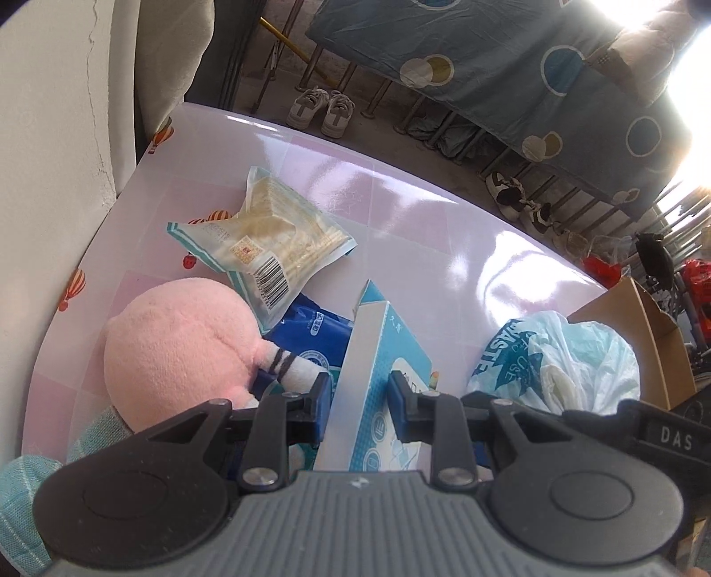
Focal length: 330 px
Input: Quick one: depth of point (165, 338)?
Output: Maybe 0.136m.
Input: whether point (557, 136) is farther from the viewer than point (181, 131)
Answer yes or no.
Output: yes
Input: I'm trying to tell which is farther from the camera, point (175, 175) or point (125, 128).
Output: Point (175, 175) is deeper.
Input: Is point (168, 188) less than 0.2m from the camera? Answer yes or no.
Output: no
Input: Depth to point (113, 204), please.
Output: Looks like 0.222m.
